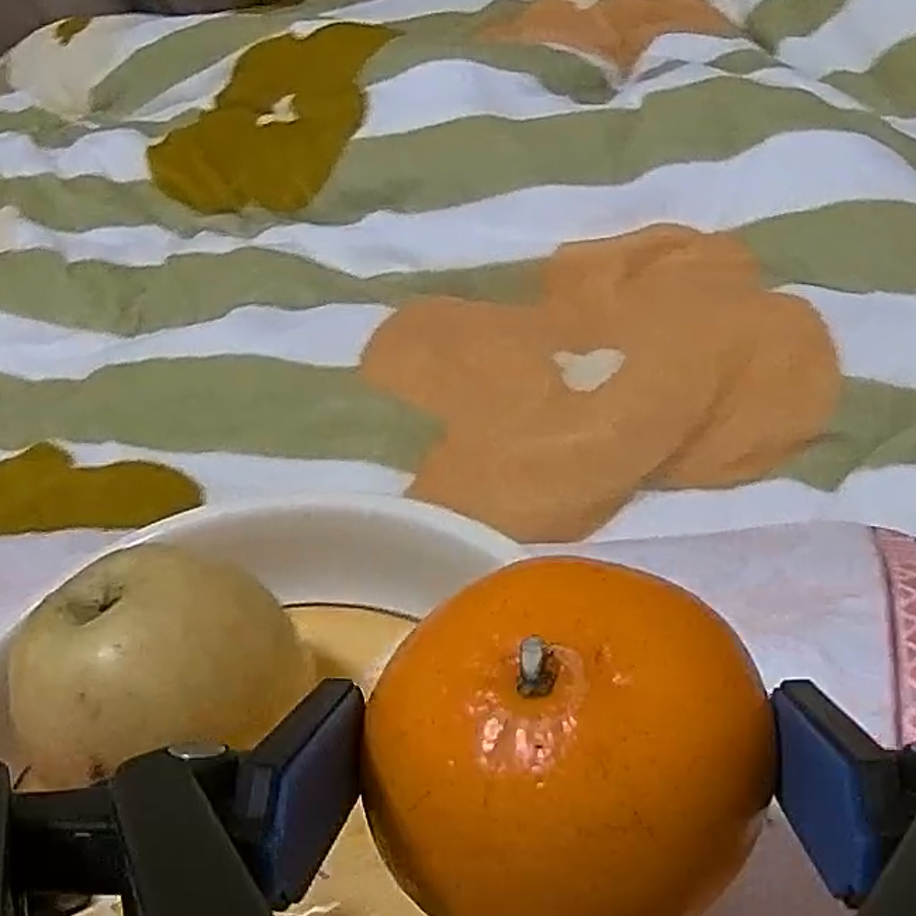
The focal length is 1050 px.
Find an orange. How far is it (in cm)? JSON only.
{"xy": [570, 743], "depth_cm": 11.5}
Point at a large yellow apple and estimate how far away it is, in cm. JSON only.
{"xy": [156, 649], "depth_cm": 20.5}
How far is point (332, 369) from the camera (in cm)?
63.5
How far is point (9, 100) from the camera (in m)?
1.191
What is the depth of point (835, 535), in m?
0.301
